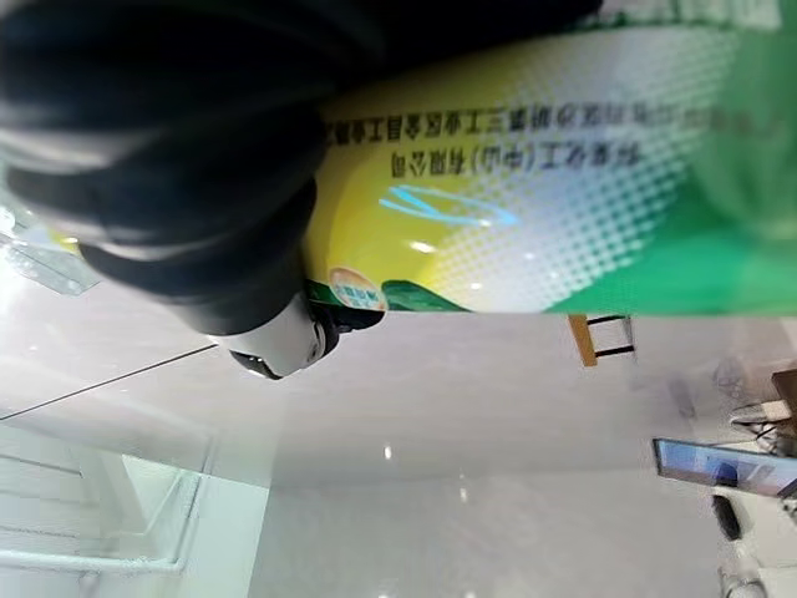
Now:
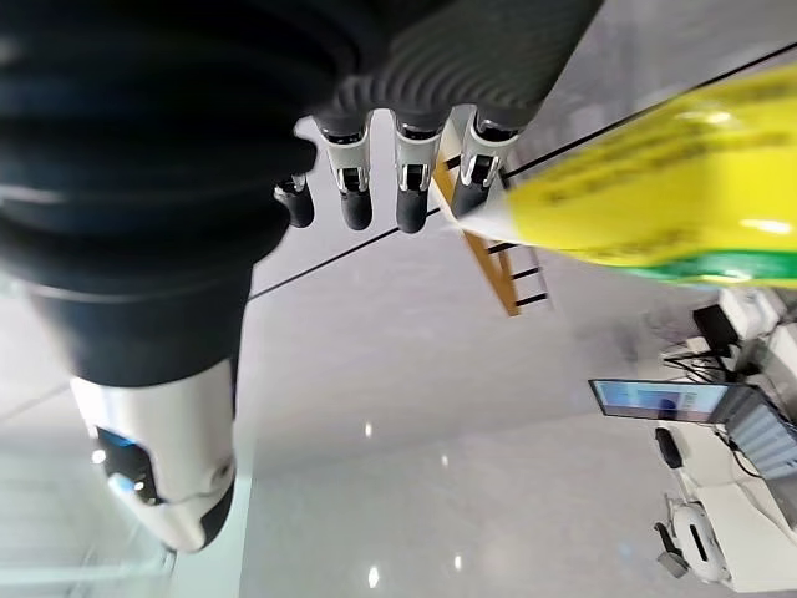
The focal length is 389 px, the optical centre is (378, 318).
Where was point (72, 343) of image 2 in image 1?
moved
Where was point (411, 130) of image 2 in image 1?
moved
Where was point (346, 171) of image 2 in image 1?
moved
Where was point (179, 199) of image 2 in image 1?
moved
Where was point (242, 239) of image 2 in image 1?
moved
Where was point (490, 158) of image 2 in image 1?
moved
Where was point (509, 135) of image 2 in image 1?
moved
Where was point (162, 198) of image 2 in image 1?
moved
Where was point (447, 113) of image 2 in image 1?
moved
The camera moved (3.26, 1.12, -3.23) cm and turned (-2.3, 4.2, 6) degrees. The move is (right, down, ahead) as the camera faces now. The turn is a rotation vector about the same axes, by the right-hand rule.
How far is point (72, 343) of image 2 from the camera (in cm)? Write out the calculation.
Match in image 1: it moved, so can't triangulate
Estimated depth ≈ 7.4 cm
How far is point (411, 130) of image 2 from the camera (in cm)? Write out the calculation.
Match in image 1: it moved, so can't triangulate
Estimated depth ≈ 13.6 cm
